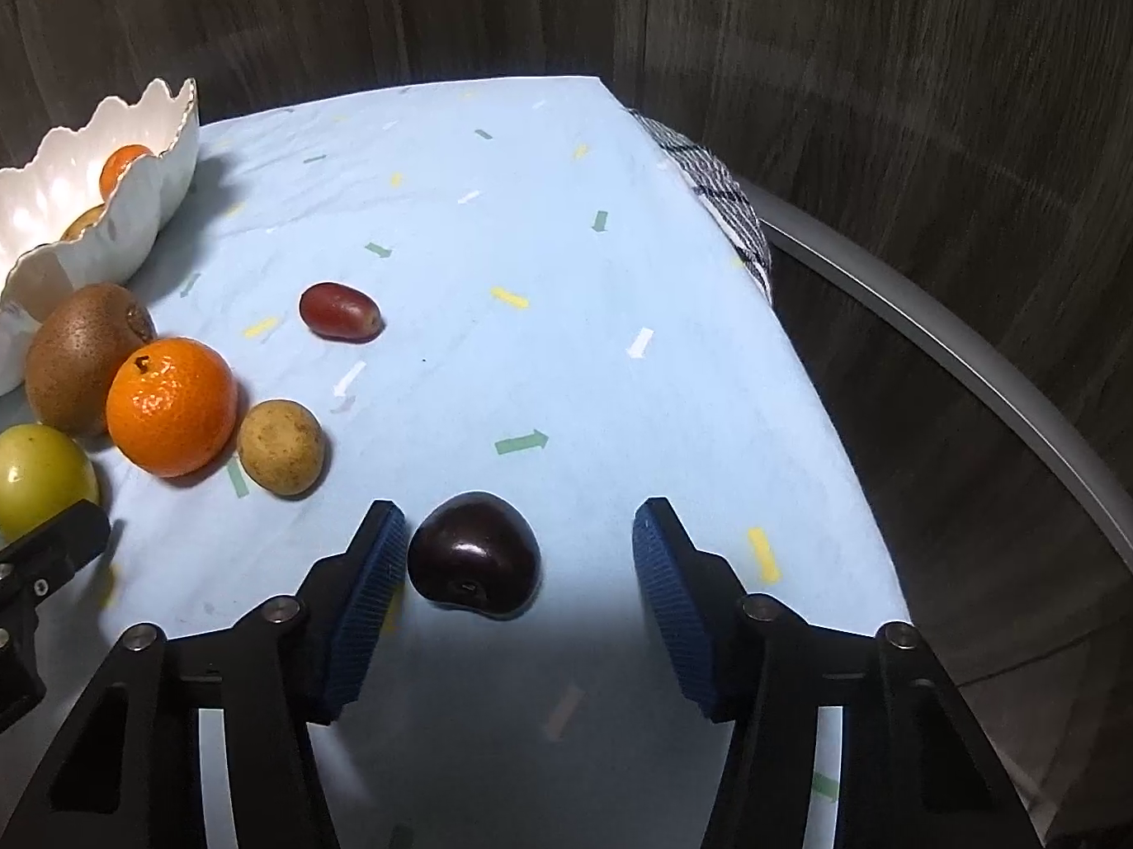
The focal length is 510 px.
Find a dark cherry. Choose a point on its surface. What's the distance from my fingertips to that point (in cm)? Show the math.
Where the fingertips would meet: at (522, 517), depth ≈ 12.9 cm
Dark cherry: at (474, 559), depth ≈ 10.1 cm
Forward = object depth − fingertip depth = 10.1 − 12.9 = -2.8 cm
Right of the fingertips ≈ -1.0 cm
Down from the fingertips ≈ 0.1 cm
Total distance = √(forward² + right² + down²) = √((-2.8)² + (-1.0)² + 0.1²) = 3.0 cm
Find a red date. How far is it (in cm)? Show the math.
Pixel: (340, 312)
Edge pixels: (336, 341), (347, 285)
Apparent size = √((347 − 336)² + (341 − 285)²) = 57 px
True size ≈ 2.0 cm
Distance from the camera = focal length × true size ÷ apparent size = 510 × 2.0 ÷ 57 = 17.9 cm
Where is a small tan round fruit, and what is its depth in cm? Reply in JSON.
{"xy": [282, 445], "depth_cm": 12.6}
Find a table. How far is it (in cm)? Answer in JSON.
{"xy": [594, 304], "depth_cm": 17.6}
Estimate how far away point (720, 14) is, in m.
0.253
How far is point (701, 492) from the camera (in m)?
0.128
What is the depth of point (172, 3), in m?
0.335
